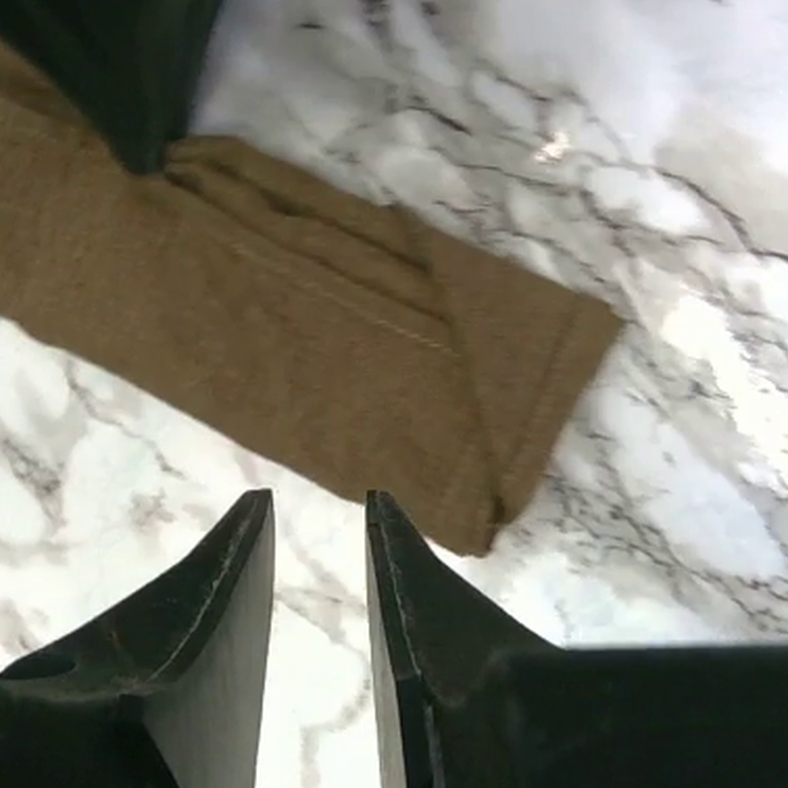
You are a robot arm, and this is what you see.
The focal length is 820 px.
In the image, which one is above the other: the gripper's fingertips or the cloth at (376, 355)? the cloth at (376, 355)
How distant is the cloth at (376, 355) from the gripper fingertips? 98 mm
